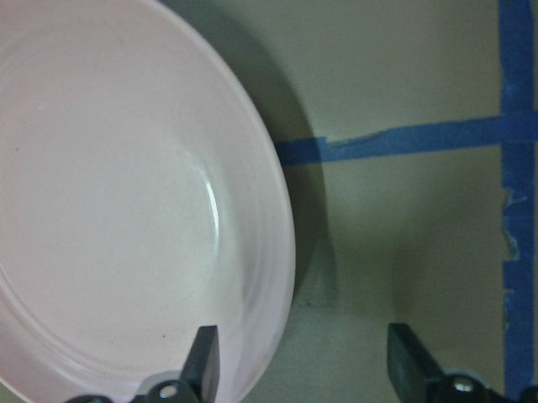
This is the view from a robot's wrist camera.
Input: Relative move from jaws to the cream-white plate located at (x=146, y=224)?
Output: 0.070 m to the left, 0.045 m up, 0.024 m forward
